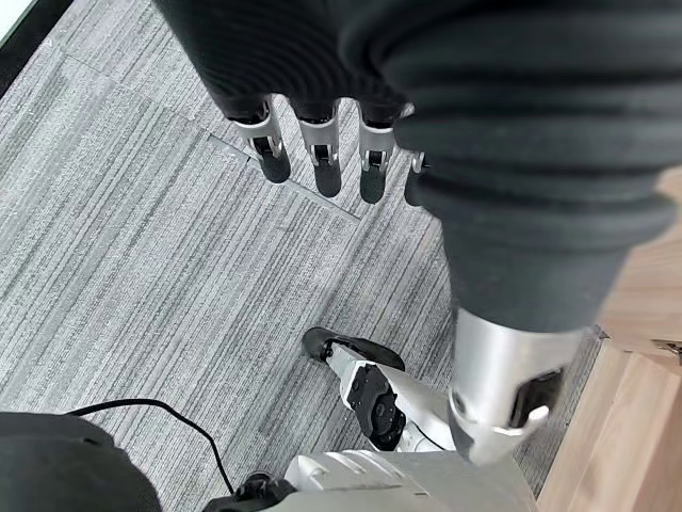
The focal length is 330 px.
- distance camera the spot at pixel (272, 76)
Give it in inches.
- 3.1 inches
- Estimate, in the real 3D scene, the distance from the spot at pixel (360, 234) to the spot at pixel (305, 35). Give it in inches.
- 21.1 inches
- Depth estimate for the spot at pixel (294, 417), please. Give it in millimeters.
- 559 millimeters
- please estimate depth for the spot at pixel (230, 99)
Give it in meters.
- 0.103 meters
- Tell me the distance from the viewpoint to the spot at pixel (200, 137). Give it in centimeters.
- 58.5 centimeters
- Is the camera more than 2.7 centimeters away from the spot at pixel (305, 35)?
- yes
